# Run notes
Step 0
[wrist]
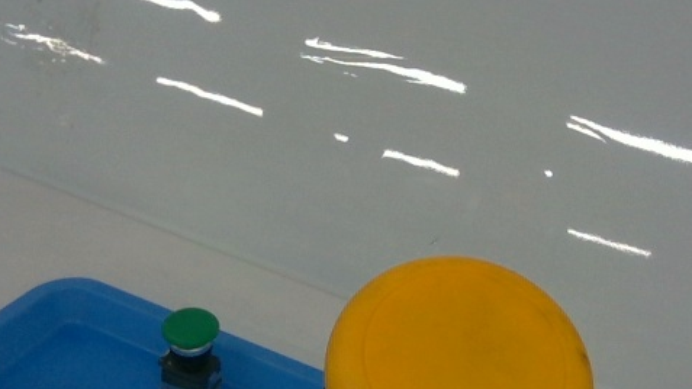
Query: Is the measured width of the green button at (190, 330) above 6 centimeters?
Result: no
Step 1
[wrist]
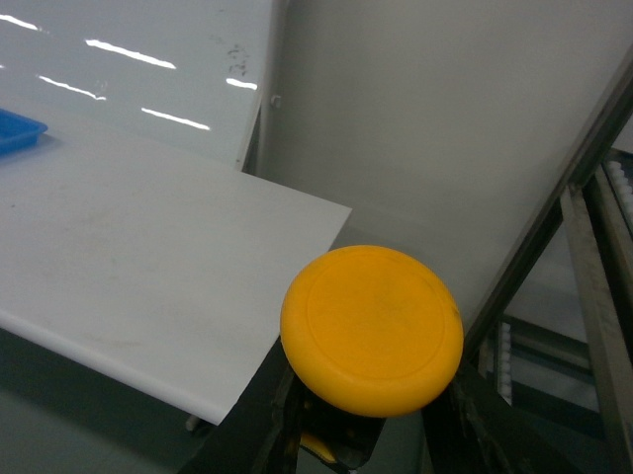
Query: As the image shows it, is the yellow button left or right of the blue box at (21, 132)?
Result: right
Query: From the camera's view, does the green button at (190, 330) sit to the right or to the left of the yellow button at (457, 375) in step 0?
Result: left
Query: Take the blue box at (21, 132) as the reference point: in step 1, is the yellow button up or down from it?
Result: down
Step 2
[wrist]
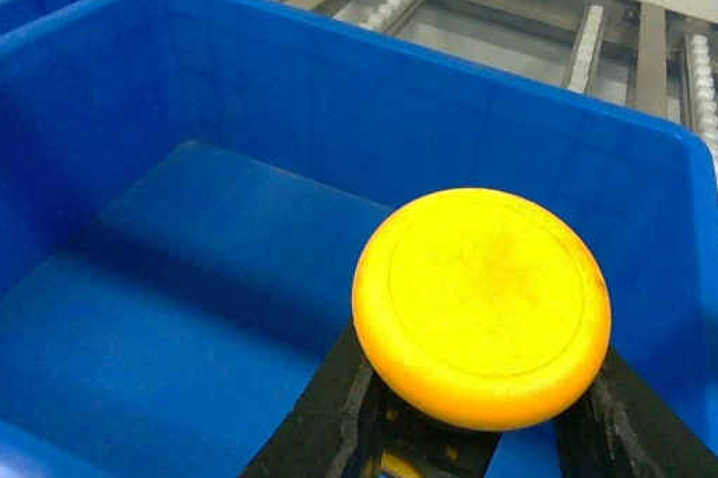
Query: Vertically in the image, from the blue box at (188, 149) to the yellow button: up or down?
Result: down
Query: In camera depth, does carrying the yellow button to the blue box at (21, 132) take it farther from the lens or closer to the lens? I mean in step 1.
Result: farther
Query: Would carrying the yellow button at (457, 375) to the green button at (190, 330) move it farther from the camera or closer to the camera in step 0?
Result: farther
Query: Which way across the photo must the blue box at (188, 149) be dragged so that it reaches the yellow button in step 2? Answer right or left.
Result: right
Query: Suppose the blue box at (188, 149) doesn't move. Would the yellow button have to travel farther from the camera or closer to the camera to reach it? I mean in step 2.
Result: farther
